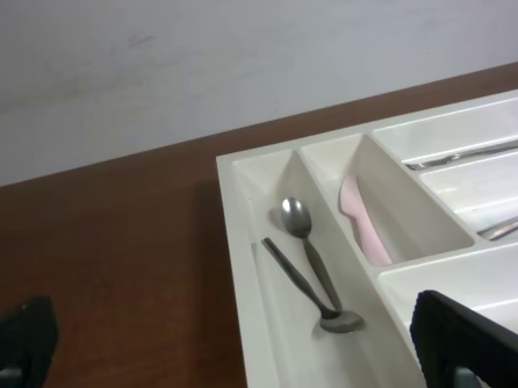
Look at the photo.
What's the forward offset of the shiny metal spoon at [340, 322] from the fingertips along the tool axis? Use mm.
127 millimeters
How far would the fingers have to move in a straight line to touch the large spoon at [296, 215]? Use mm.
285 millimeters
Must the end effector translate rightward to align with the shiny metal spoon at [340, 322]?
Yes
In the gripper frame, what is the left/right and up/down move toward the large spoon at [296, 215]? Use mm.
Right: 59 millimeters, down: 124 millimeters
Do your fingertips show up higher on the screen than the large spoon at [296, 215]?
No
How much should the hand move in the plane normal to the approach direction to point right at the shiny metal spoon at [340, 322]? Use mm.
Right: 75 millimeters, down: 139 millimeters
